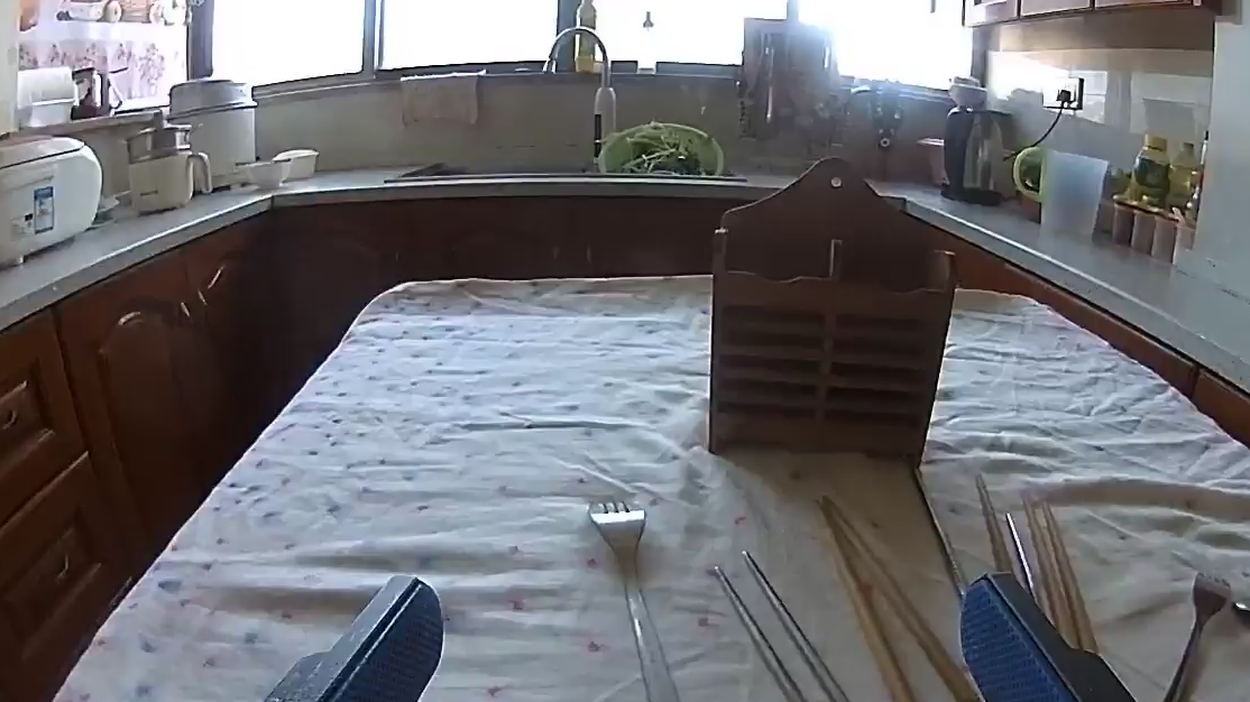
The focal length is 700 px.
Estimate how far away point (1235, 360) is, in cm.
54.2
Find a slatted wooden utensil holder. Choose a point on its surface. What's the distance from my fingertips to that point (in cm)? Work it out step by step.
Where the fingertips would meet: at (692, 568), depth ≈ 13.1 cm
Slatted wooden utensil holder: at (830, 313), depth ≈ 40.6 cm
Forward = object depth - fingertip depth = 40.6 - 13.1 = 27.5 cm
Right of the fingertips ≈ 8.2 cm
Down from the fingertips ≈ -7.9 cm
Distance = √(forward² + right² + down²) = √(27.5² + 8.2² + (-7.9)²) = 29.8 cm
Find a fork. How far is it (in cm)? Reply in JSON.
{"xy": [618, 525], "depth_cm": 34.0}
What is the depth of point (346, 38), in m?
1.833
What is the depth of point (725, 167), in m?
1.626
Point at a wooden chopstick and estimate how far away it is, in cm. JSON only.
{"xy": [881, 646], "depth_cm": 27.9}
